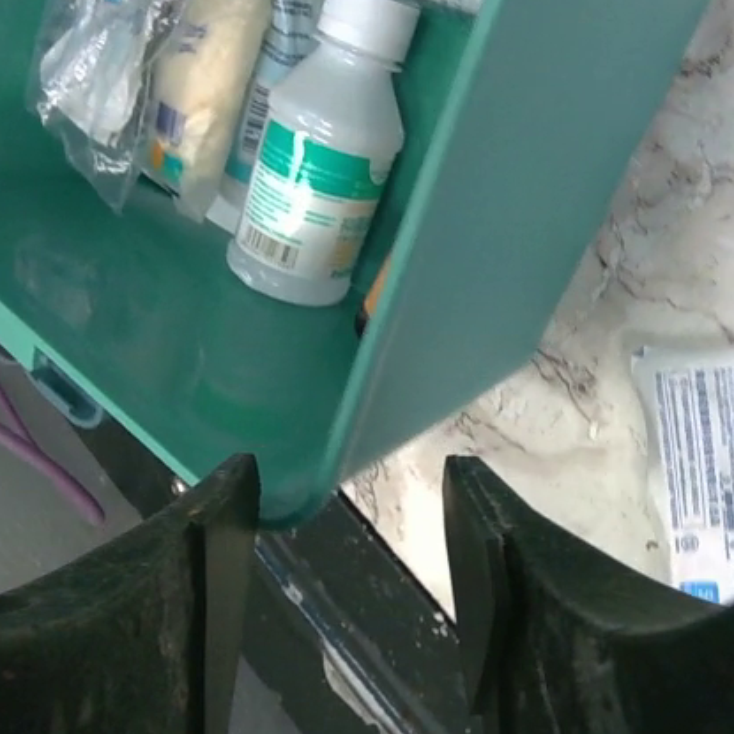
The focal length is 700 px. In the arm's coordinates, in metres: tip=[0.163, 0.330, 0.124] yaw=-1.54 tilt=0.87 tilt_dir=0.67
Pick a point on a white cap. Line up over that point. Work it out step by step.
White cap: at (374, 23)
Where the gripper would land: (384, 449)
Gap right in the picture: about -0.042 m
Gap up in the picture: about 0.107 m
Picture right, in the arm's axes = (cos(yaw), sin(yaw)) = (cos(-1.54), sin(-1.54)) = (0.031, -1.000)
Picture up, in the arm's axes = (-sin(yaw), cos(yaw)) = (1.000, 0.031)
Move = gap right * picture right + gap up * picture up = -0.042 * (0.031, -1.000) + 0.107 * (1.000, 0.031) = (0.106, 0.045) m
Target = tip + move = (0.163, 0.330) + (0.106, 0.045) = (0.269, 0.375) m
Distance to move = sqrt(0.106^2 + 0.045^2) = 0.115 m
Already lined up (within 0.02 m)? 0.115 >= 0.02, so no
